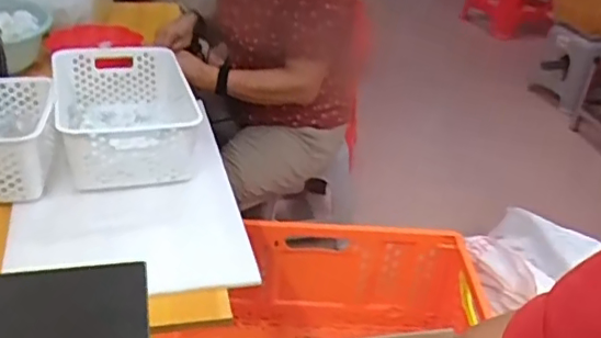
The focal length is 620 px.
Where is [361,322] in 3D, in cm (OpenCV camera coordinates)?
(14.3, 35.9, 144.4)

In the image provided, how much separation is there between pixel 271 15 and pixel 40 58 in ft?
1.666

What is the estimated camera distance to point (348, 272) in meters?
1.355

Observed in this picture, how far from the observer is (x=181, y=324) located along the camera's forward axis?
0.754 metres

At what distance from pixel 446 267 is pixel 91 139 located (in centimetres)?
80.3

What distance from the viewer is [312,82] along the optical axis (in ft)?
4.424

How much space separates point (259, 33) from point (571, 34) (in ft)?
4.782

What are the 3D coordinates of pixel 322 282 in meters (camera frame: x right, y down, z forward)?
(0.050, 0.253, 1.371)

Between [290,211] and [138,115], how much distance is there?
0.890 m

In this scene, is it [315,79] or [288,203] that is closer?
[315,79]

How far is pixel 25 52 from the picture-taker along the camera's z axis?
1.296 meters

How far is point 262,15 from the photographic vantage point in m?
1.313

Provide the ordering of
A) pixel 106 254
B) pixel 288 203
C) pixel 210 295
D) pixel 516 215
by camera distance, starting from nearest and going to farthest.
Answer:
pixel 210 295 < pixel 106 254 < pixel 516 215 < pixel 288 203

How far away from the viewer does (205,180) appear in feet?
3.211

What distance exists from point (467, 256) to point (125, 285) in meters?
1.033

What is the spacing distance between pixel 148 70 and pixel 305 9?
337mm

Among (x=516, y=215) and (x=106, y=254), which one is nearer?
(x=106, y=254)

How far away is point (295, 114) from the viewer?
1.394 meters

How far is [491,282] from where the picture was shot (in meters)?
1.300

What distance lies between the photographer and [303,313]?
1.413 metres

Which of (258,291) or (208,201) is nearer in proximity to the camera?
(208,201)

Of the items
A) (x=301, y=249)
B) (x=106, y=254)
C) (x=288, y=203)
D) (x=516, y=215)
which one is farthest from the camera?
(x=288, y=203)

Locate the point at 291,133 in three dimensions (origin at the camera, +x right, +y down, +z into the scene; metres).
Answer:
(-0.021, -0.080, 1.386)
